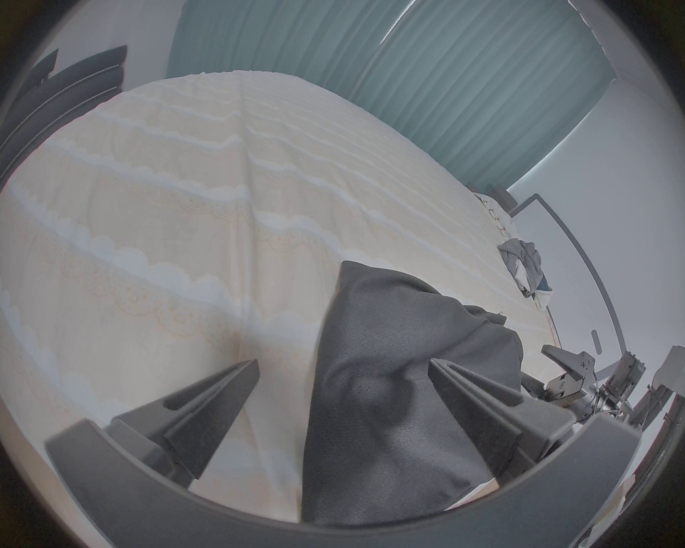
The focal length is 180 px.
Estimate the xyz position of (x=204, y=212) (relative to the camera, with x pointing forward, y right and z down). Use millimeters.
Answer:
(105, -93, -42)

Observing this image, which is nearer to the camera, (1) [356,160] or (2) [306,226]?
(2) [306,226]

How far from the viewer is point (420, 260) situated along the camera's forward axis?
0.217 metres

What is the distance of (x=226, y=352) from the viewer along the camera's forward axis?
76 millimetres

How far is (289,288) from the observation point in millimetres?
112

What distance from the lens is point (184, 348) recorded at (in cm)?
6.7

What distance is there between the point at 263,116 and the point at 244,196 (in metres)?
0.220

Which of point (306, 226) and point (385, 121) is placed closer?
point (306, 226)

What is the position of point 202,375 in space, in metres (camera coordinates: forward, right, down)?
(0.066, -0.063, 0.046)

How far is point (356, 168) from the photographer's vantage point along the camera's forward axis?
0.861ft

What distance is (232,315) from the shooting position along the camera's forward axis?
0.283ft

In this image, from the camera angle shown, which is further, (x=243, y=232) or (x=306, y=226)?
(x=306, y=226)

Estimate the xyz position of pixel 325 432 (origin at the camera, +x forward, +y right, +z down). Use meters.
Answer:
(0.074, -0.008, 0.079)

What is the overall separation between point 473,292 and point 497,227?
3.849 feet

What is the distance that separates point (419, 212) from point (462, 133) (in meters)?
1.542

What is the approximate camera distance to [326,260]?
0.461ft

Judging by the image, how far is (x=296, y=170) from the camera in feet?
0.601

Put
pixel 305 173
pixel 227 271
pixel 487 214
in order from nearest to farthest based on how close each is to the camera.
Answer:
pixel 227 271 < pixel 305 173 < pixel 487 214

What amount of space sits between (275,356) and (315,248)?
0.082 m

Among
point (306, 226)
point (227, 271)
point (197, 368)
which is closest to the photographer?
point (197, 368)

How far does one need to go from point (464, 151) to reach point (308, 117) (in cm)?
160.5

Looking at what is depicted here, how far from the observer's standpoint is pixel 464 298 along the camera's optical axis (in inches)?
9.19

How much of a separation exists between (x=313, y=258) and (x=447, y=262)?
22.0 centimetres
